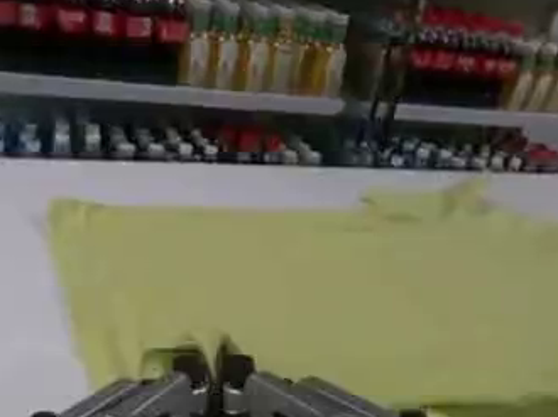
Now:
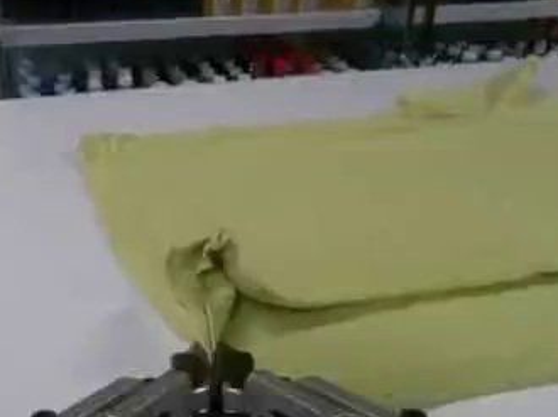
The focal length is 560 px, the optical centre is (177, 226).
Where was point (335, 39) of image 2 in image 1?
[300, 122]
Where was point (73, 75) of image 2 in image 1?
[40, 126]
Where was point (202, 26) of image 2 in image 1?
[175, 94]
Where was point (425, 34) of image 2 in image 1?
[384, 128]
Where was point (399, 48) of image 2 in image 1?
[360, 138]
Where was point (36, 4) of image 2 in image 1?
[11, 52]
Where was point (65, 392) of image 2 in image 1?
out of view
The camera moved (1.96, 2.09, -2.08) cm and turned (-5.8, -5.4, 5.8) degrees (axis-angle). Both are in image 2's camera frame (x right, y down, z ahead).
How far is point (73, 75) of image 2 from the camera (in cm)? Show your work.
Match in image 1: (40, 126)
Lens distortion: small
With the camera's turn undone = (40, 126) rotated by (5.8, 5.4, -5.8) degrees = (80, 81)
Parallax in x = 80 - 73 = 7 px, too small to triangulate
Estimated depth ~ 134.3 cm
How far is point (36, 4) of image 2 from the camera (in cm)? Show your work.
Match in image 1: (11, 52)
Lens distortion: small
With the camera's turn undone = (11, 52) rotated by (5.8, 5.4, -5.8) degrees = (43, 8)
Parallax in x = 43 - 36 = 7 px, too small to triangulate
Estimated depth ~ 120.1 cm
